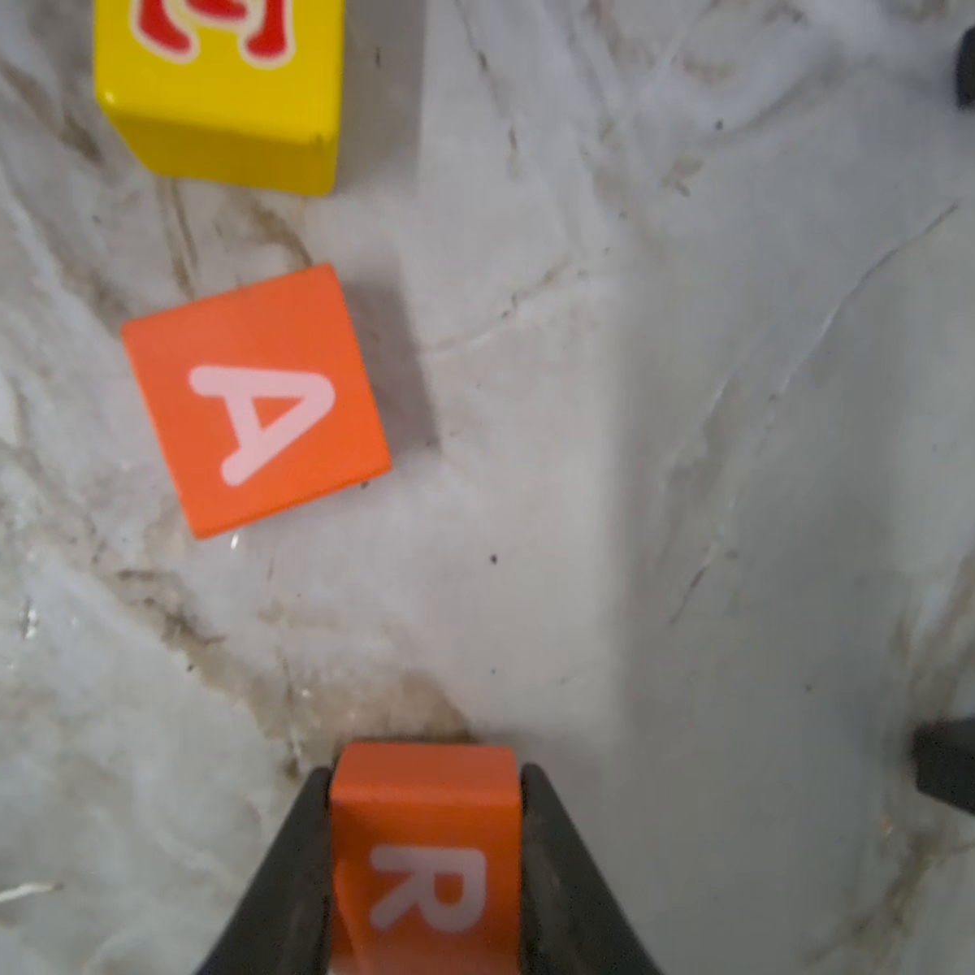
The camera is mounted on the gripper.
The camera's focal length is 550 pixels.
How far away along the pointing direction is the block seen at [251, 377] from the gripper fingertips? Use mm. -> Approx. 11 mm.
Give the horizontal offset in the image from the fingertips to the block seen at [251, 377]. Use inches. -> 1.0 in left.
